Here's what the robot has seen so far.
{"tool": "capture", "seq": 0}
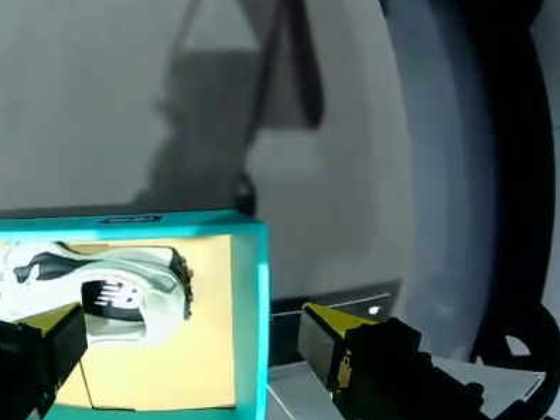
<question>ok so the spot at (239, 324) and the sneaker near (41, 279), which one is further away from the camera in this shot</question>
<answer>the spot at (239, 324)</answer>
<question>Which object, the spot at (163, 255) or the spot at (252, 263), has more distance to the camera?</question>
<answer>the spot at (163, 255)</answer>
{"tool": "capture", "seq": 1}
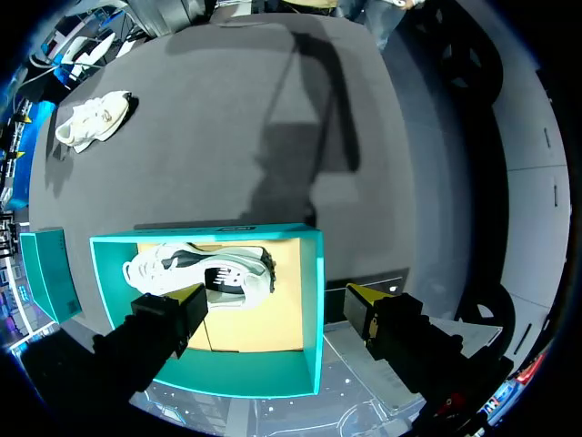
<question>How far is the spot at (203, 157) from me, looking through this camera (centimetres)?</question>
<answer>around 33.9cm</answer>
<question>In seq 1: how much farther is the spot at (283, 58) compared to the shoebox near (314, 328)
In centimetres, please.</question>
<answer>around 9.3cm</answer>
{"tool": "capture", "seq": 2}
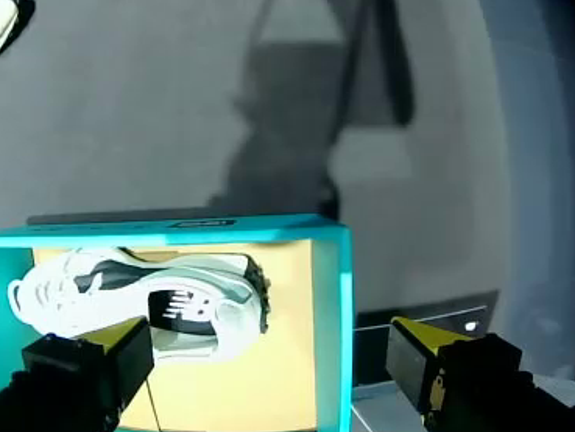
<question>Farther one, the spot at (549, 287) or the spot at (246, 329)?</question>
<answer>the spot at (549, 287)</answer>
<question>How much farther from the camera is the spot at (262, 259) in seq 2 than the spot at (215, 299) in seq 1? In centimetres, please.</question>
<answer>9.1cm</answer>
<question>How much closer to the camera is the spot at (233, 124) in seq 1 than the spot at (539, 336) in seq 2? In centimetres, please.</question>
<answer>6.2cm</answer>
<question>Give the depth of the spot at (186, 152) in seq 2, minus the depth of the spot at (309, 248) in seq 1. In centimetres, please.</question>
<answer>7.1cm</answer>
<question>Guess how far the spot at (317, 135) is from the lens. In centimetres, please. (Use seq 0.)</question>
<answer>around 37.8cm</answer>
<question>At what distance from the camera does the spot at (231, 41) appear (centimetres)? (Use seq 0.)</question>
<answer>around 33.4cm</answer>
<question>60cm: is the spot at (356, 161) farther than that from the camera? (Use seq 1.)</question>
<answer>no</answer>
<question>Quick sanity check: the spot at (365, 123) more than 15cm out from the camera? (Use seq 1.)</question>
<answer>yes</answer>
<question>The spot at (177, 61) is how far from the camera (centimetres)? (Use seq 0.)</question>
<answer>around 31.6cm</answer>
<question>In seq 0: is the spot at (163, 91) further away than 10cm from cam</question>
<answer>yes</answer>
